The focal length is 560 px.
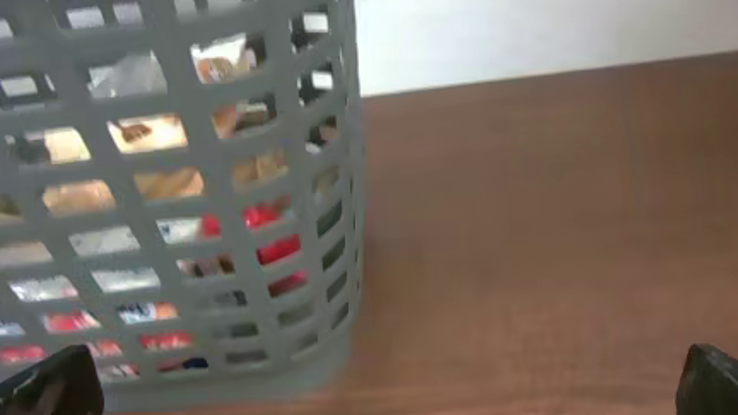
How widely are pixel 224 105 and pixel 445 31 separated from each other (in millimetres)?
458

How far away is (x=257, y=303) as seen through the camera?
25.8 cm

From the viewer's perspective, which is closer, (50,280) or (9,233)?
(9,233)

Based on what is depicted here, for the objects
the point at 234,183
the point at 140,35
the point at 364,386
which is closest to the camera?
the point at 140,35

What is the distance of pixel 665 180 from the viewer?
0.440 metres

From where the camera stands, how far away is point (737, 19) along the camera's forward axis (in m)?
0.593

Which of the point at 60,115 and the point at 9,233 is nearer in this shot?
the point at 60,115

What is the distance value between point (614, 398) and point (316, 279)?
17.3 centimetres

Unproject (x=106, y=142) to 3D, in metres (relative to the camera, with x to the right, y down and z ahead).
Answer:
(-0.091, -0.023, 0.196)

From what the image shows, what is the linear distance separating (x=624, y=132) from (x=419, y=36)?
239 millimetres

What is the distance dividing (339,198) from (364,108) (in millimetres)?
373

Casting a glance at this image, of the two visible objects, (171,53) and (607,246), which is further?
(607,246)

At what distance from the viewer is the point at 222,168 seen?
0.674 ft

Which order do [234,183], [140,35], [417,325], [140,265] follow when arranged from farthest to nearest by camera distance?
[417,325], [140,265], [234,183], [140,35]

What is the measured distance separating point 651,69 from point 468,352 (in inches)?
17.62

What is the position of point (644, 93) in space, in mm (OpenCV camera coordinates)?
(290, -120, 561)

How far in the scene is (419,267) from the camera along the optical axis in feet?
1.302

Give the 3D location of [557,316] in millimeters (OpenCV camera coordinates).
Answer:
(117, 68, 344)

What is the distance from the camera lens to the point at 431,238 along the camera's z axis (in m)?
0.419

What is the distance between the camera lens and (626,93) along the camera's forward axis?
1.858 feet

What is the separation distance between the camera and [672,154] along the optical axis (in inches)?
18.30

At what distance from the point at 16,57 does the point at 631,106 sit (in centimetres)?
52.9

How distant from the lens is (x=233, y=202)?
0.712ft
